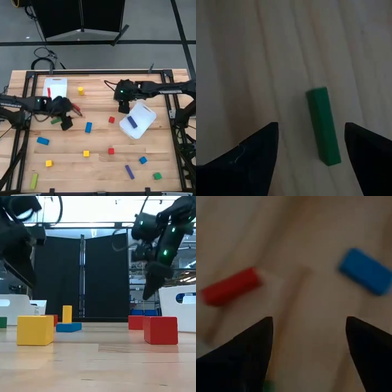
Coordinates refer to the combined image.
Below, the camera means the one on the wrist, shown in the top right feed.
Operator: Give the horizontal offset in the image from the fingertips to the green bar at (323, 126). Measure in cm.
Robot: 1.4 cm to the right.
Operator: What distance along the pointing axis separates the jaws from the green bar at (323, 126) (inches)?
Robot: 1.9 in.
